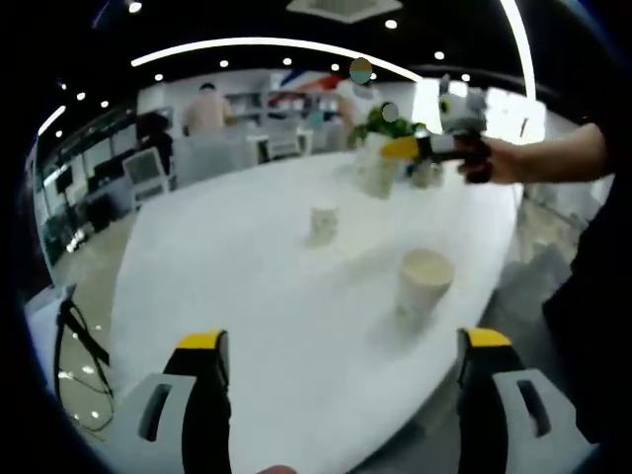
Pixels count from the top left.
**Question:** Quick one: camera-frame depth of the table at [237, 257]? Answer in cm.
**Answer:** 42 centimeters

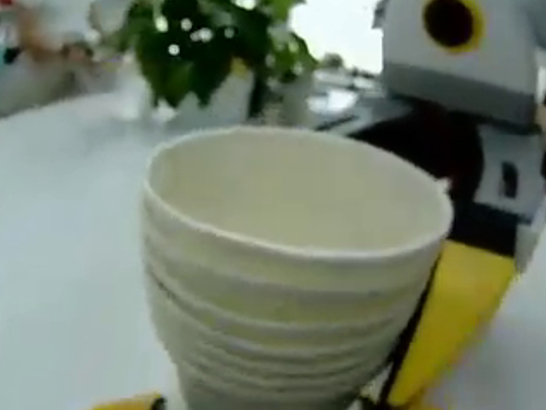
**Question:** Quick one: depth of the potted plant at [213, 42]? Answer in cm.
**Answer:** 55 centimeters

